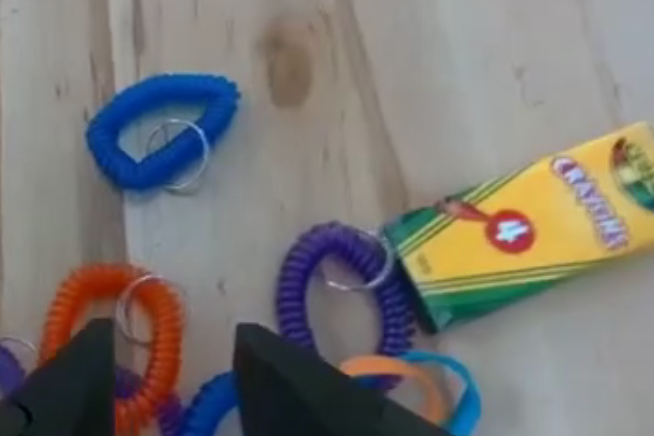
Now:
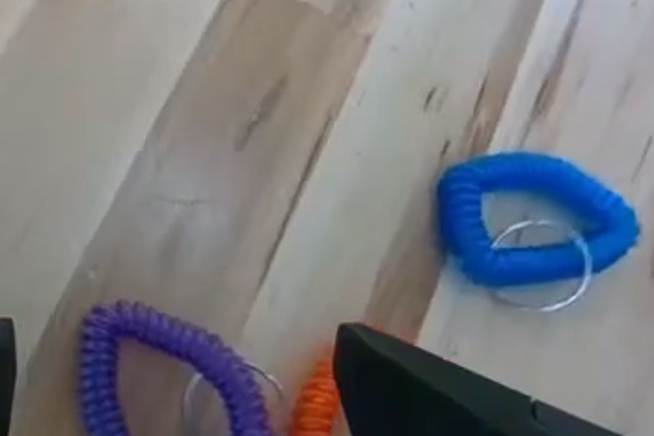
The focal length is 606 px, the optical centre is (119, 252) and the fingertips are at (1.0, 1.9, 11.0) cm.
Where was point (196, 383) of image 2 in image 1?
out of view
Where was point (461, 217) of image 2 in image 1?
[106, 157]
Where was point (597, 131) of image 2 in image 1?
[187, 36]
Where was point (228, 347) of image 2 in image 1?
out of view
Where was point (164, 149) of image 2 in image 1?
out of view
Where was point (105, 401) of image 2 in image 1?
out of view
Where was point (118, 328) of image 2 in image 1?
out of view
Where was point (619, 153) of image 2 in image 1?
[211, 40]
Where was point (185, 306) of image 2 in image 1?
out of view
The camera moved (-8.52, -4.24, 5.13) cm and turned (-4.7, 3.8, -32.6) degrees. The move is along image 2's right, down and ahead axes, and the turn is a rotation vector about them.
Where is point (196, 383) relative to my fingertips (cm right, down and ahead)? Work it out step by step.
Same point in image 1: out of view, so can't triangulate
Depth by eye ~ 14.9 cm
Right of the camera = (x - centre x) * depth / focal length = (196 - 119) * 14.9 / 606 = 1.9 cm
Down from the camera = (y - centre y) * depth / focal length = (383 - 252) * 14.9 / 606 = 3.2 cm
Offset = (right, down, depth) - fingertips = (1.9, 3.2, 14.9) - (1.0, 1.9, 11.0) = (0.9, 1.3, 3.9) cm
Would closing now pinch that exact spot? no
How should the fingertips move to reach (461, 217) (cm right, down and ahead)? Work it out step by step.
Same point in image 1: (106, 157)
Lens distortion: small
Corrected for the turn = (106, 157) rotated by (4.7, -3.8, 32.6) degrees = (135, 105)
Disparity in x = 135 - 461 = -326 px
Pixels from centre = 135 - 119 = 16 px
Depth = (focal length * move right - pixels from centre * move ahead) / disparity = (606 * (-8.52) - 16 * 5.13) / (-326) = (-5163.12 - 82.08) / (-326) = -5245.2 / (-326) = 16.1 cm
Right of the camera = (x - centre x) * depth / focal length = (461 - 119) * 16.1 / 606 = 9.1 cm
Down from the camera = (y - centre y) * depth / focal length = (217 - 252) * 16.1 / 606 = -0.9 cm
Offset = (right, down, depth) - fingertips = (9.1, -0.9, 16.1) - (1.0, 1.9, 11.0) = (8.1, -2.8, 5.1) cm
Would closing now pinch that exact spot? no
